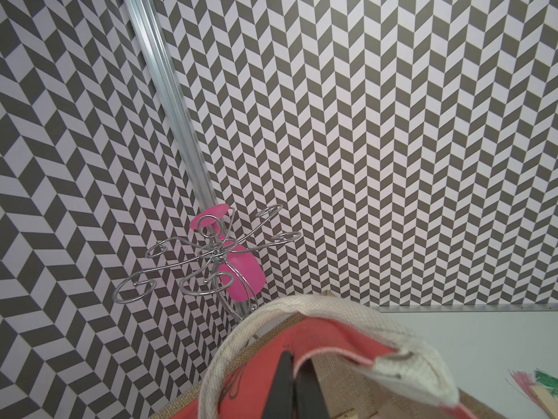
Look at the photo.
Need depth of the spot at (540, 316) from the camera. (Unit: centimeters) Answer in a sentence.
Looking through the camera, the spot at (540, 316) is about 48.5 cm away.

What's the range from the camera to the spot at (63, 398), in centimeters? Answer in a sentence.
The camera is separated from the spot at (63, 398) by 25.2 cm.

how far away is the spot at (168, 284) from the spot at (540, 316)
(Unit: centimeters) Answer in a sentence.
The Euclidean distance from the spot at (540, 316) to the spot at (168, 284) measures 77.9 cm.

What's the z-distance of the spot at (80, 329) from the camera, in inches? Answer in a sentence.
From the viewpoint of this photo, the spot at (80, 329) is 10.9 in away.

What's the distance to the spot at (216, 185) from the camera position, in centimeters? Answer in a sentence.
Looking through the camera, the spot at (216, 185) is about 51.4 cm away.

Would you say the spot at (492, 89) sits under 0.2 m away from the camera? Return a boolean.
false

